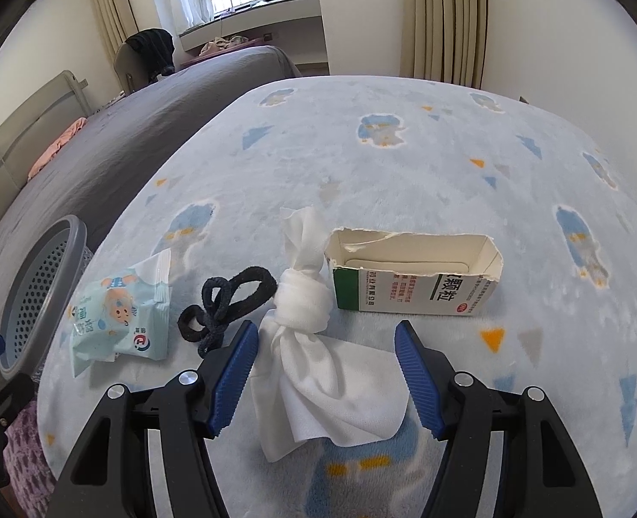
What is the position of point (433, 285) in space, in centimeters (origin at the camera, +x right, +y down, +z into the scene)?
(5.2, 1.2, 11.0)

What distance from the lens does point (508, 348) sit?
110 millimetres

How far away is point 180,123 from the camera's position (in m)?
0.524

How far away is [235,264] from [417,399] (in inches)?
5.39

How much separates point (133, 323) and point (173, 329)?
0.093 feet

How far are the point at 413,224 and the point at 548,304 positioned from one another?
0.110 m

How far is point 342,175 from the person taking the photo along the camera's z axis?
0.211 m

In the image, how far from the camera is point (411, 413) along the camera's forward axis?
0.339ft

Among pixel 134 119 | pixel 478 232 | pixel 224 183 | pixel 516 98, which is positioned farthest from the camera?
pixel 516 98

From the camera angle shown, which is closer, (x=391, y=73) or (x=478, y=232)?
(x=478, y=232)

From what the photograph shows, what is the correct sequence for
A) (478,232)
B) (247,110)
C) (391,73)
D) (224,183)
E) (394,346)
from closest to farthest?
1. (394,346)
2. (478,232)
3. (224,183)
4. (247,110)
5. (391,73)

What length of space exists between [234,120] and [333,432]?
38.2 centimetres

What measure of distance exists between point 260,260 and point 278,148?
0.470ft

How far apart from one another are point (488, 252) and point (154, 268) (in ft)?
0.644

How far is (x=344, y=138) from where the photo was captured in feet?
0.818

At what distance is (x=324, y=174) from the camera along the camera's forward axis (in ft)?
0.705

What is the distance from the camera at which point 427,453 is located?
0.294 ft

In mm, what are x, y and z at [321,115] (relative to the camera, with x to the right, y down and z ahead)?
(3, -179, 293)

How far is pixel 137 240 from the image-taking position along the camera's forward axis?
20.5 centimetres

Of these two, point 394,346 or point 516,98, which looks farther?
point 516,98

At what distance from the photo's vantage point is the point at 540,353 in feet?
0.337

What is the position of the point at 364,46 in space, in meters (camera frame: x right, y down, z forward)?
(0.296, -1.438, 1.327)

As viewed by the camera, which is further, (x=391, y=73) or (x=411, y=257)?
(x=391, y=73)
